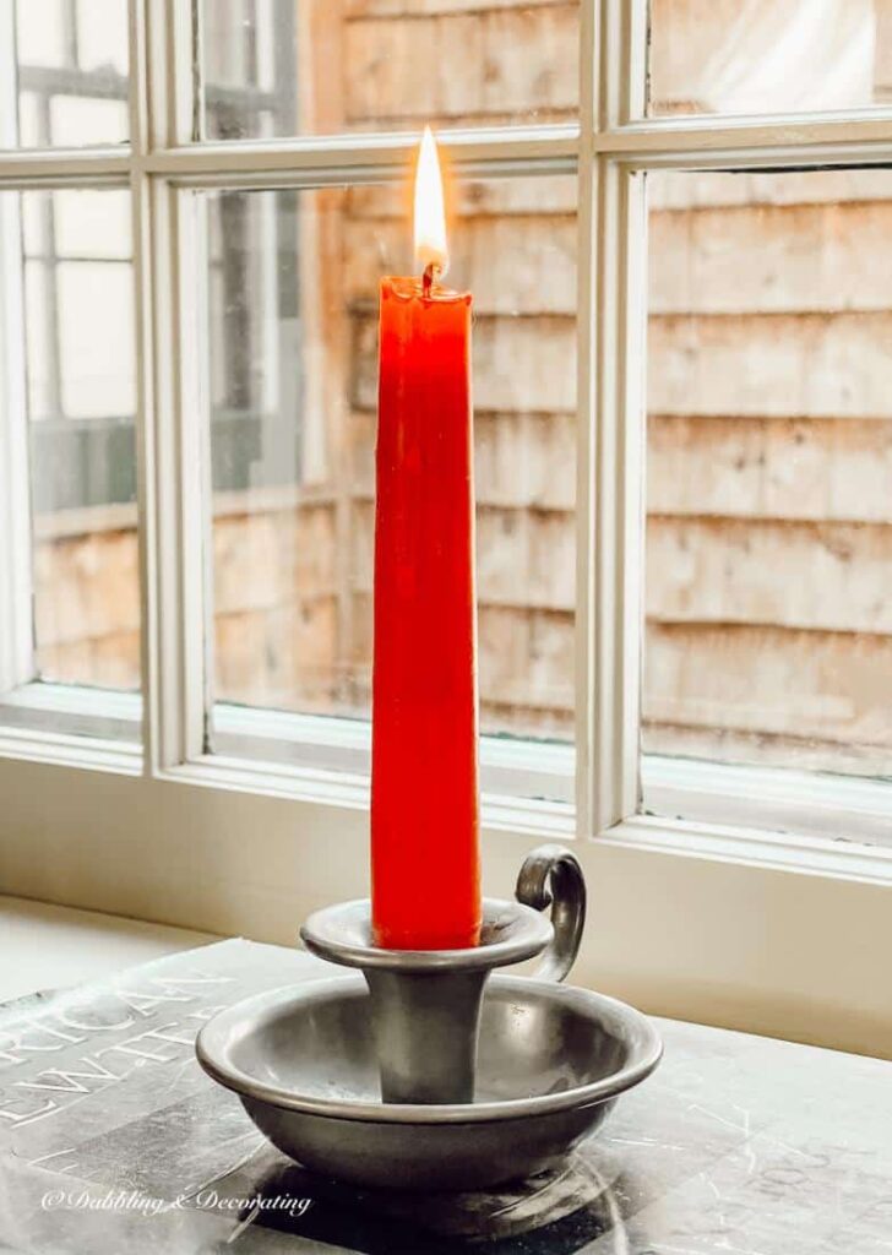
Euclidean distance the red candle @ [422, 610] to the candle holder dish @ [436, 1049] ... 11.1cm
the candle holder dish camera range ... 70.9cm
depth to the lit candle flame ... 71.1cm
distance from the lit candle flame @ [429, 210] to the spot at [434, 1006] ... 19.8cm
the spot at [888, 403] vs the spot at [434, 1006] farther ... the spot at [888, 403]
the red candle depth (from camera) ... 69.0cm
